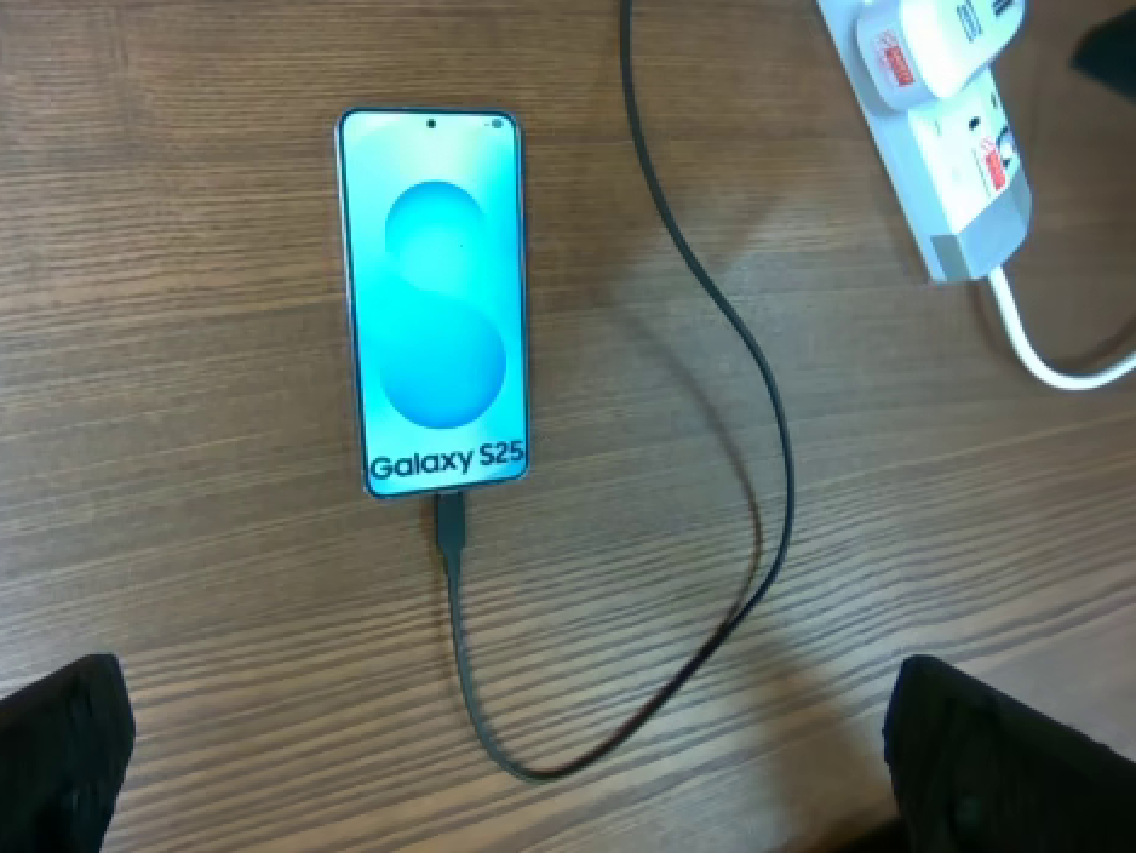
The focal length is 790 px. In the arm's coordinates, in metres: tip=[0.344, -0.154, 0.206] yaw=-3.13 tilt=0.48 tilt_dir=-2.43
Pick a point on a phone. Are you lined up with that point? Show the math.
Phone: pixel (427, 161)
Going straight down, the gripper lands at: (296, 422)
Gap right in the picture ~ 0.049 m
Gap up in the picture ~ 0.097 m
Picture right, in the arm's axes = (cos(yaw), sin(yaw)) = (cos(-3.13), sin(-3.13)) = (-1.000, -0.012)
Picture up, in the arm's axes = (-sin(yaw), cos(yaw)) = (0.012, -1.000)
Move = gap right * picture right + gap up * picture up = 0.049 * (-1.000, -0.012) + 0.097 * (0.012, -1.000) = (-0.048, -0.098) m
Goal = tip + move = (0.344, -0.154) + (-0.048, -0.098) = (0.296, -0.252) m
Distance to move = sqrt((-0.048)**2 + (-0.098)**2) = 0.109 m
Lined up (within 0.02 m)? 0.109 >= 0.02, so no
